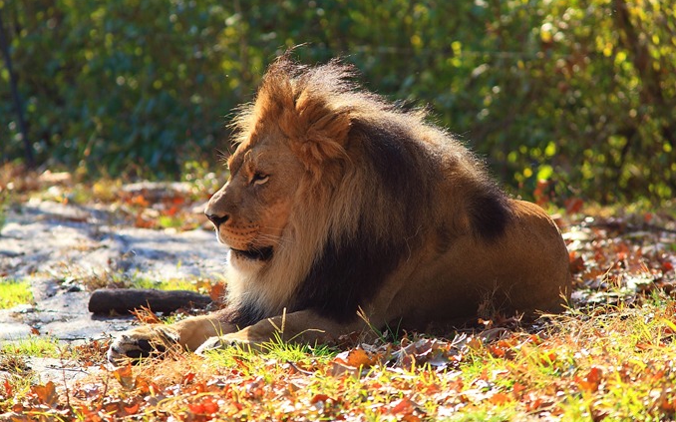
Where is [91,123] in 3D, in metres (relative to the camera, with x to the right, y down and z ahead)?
(-3.44, -1.22, 27.16)

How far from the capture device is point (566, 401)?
21.6 feet

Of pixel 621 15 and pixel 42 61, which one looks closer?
pixel 621 15

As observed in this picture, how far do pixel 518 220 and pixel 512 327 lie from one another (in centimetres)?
86

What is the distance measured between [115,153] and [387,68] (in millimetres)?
4702

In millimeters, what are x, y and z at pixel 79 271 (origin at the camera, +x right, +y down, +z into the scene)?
(-1708, 401, 12875)

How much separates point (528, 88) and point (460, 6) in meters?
1.61

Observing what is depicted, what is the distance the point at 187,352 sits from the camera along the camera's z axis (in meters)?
8.82

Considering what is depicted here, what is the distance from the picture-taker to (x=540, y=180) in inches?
751

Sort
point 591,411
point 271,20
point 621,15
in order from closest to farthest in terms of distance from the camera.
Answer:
point 591,411 → point 621,15 → point 271,20

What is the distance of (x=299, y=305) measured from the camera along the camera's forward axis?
9.17 metres

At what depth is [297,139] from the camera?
9250 mm

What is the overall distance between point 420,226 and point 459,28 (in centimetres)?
1297

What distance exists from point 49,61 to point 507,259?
19.9 meters

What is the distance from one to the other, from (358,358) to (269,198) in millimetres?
1755

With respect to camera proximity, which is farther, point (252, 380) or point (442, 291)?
point (442, 291)

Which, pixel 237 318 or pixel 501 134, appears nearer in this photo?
pixel 237 318

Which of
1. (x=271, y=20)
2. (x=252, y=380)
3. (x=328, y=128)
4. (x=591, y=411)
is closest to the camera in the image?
(x=591, y=411)

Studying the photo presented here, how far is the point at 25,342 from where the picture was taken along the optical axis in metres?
9.56

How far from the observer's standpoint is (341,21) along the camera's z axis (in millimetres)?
23987

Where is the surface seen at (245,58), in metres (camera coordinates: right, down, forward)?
(-1.15, -1.90, 24.24)

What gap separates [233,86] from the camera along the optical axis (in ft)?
84.6

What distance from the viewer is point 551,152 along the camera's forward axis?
71.3 ft
